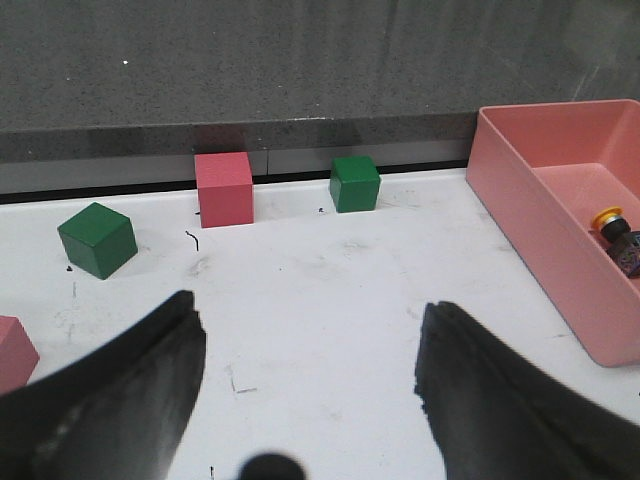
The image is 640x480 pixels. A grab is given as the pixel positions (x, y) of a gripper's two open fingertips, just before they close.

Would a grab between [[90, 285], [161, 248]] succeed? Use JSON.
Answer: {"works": false, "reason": "slips"}

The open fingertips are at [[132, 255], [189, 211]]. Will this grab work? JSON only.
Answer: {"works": false, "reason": "slips"}

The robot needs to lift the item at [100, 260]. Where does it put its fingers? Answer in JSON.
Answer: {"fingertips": [[58, 243], [144, 243]]}

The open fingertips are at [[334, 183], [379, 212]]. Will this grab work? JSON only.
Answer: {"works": false, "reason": "finger_hits_object"}

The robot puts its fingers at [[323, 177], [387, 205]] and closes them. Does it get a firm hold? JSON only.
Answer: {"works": false, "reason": "blocked"}

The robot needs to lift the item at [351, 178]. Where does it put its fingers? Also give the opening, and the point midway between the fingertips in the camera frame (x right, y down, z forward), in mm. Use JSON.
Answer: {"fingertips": [[322, 187], [382, 189]], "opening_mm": 74, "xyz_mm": [39, -36, 600]}

